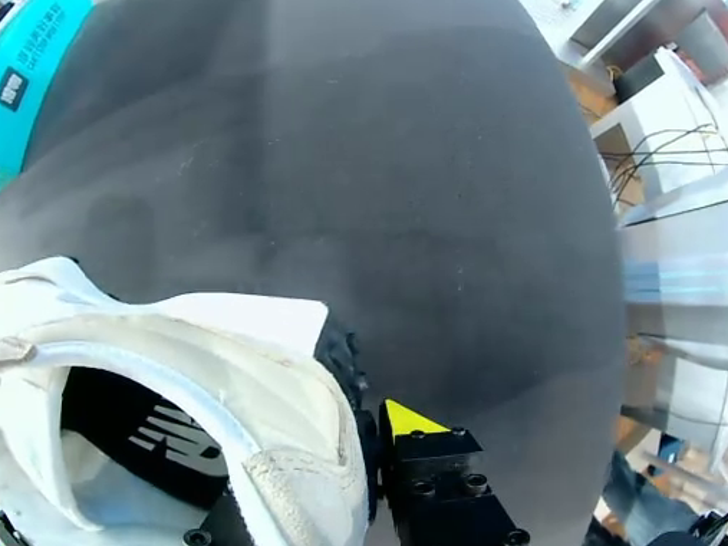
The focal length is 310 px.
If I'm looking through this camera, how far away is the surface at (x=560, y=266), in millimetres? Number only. 201
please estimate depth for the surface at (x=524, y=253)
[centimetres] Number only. 19.9
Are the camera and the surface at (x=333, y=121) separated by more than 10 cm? Yes
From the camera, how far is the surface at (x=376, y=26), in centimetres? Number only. 20.6
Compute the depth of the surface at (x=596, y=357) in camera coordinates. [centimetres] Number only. 20.0
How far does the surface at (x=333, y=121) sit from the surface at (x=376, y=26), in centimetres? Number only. 12.0
